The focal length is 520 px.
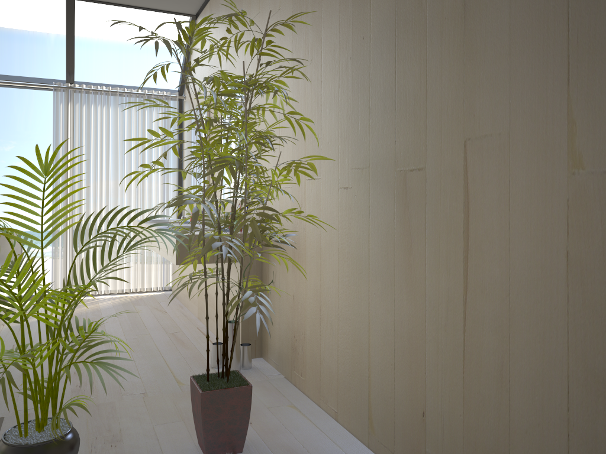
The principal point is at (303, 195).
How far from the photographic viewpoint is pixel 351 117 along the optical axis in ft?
7.30

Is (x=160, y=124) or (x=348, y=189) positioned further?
(x=160, y=124)

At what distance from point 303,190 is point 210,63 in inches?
90.9

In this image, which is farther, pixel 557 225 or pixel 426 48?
pixel 426 48

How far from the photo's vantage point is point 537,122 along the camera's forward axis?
4.38 ft

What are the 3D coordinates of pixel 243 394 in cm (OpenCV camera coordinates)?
(-23, 76, 200)

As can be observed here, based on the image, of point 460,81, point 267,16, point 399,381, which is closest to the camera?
point 460,81

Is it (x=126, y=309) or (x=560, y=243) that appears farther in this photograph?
(x=126, y=309)

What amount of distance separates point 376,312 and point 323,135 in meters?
0.88

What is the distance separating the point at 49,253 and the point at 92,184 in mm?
10513

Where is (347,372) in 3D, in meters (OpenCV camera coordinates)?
(0.19, 0.76, 2.25)

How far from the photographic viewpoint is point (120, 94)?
530cm

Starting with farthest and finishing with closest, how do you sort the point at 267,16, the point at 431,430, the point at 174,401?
the point at 267,16 > the point at 174,401 > the point at 431,430

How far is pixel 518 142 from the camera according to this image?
139 centimetres

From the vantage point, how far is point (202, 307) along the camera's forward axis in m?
4.16

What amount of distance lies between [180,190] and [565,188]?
1.48 meters

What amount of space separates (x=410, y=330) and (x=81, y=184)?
13.8 feet

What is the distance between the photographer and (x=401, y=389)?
188 cm

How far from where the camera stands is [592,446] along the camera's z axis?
1.19 meters

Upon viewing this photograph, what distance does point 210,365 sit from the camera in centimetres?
309

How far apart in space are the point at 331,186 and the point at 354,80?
1.61 feet

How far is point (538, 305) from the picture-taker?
1329mm

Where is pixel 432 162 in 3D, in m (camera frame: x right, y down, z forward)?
(0.43, -0.11, 1.72)
